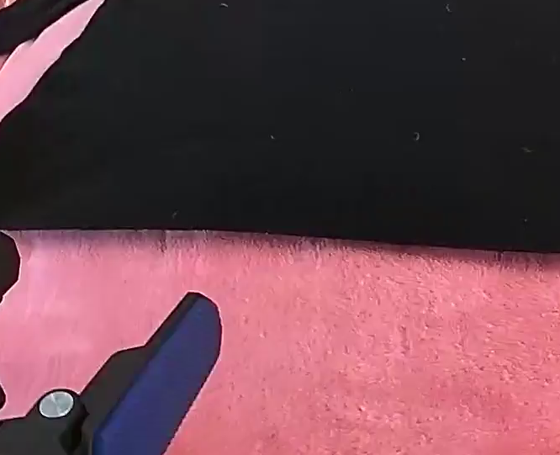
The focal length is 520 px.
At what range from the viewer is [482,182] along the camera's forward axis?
22.2 centimetres

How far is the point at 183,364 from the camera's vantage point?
10.6 centimetres

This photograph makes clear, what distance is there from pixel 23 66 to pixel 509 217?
1.524ft

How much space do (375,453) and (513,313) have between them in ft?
0.264

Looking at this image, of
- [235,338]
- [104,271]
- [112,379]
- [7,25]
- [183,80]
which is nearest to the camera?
[112,379]

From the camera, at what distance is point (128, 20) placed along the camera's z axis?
381 millimetres

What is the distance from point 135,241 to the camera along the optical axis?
0.267 metres

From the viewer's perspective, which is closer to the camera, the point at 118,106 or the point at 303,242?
the point at 303,242

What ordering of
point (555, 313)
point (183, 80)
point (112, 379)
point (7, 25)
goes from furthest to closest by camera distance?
point (7, 25) > point (183, 80) > point (555, 313) > point (112, 379)

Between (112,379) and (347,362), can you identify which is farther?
(347,362)

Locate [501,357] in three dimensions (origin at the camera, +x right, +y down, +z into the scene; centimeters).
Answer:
(8.5, 5.5, 19.0)

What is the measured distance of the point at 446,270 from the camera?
21.3 cm

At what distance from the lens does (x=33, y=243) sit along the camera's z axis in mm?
291

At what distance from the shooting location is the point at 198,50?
1.067 feet

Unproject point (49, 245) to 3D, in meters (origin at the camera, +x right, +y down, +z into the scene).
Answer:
(-0.138, 0.015, 0.285)

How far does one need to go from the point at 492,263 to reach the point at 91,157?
227mm

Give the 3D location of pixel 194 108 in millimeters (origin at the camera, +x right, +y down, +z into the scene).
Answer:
(-51, -66, 292)

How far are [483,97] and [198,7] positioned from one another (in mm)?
227

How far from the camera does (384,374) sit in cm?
20.1

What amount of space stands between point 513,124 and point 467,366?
0.122 meters

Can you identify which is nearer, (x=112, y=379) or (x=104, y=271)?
(x=112, y=379)

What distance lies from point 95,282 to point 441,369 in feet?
0.575

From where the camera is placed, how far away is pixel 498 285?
203 mm
